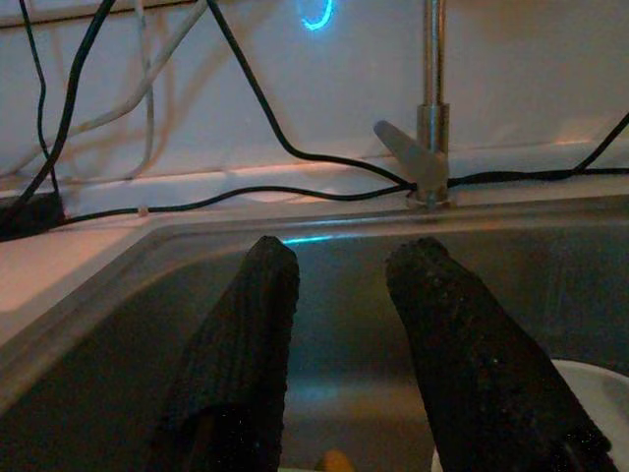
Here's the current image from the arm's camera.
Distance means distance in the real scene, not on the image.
Please estimate how far the point at (468, 180) lies from the point at (177, 219).
11.6 inches
distance from the point at (220, 171) to the point at (201, 404)?
15.1 inches
What distance is the point at (220, 171) from the camera at?
16.6 inches
Please report the distance between the lens and the point at (465, 302).
2.8 inches
hey which is further back, the point at (201, 404) or the point at (586, 273)
the point at (586, 273)
The point at (177, 219) and the point at (332, 449): which one is nearer to the camera?
the point at (332, 449)
What distance separates the point at (468, 180) from the camera?
15.3 inches
